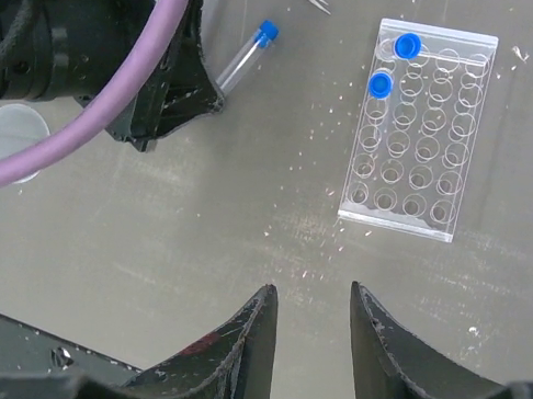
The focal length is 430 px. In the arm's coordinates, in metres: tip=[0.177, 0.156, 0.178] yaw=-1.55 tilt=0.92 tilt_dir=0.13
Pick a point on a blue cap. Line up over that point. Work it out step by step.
Blue cap: pixel (408, 45)
Going straight down, the gripper lands at: (348, 270)
Offset right in the picture ≈ 0.039 m
Offset up in the picture ≈ 0.125 m
Picture right, in the arm's axes = (cos(yaw), sin(yaw)) = (cos(-1.55), sin(-1.55)) = (0.021, -1.000)
Picture up, in the arm's axes = (-sin(yaw), cos(yaw)) = (1.000, 0.021)
Move = offset right × picture right + offset up × picture up = 0.039 × (0.021, -1.000) + 0.125 × (1.000, 0.021) = (0.126, -0.036) m
Target = tip + move = (0.177, 0.156) + (0.126, -0.036) = (0.303, 0.120) m
Distance to move = √(0.126² + (-0.036)²) = 0.131 m
Lined up to begin with (within 0.02 m)? 0.131 ≥ 0.02, so no
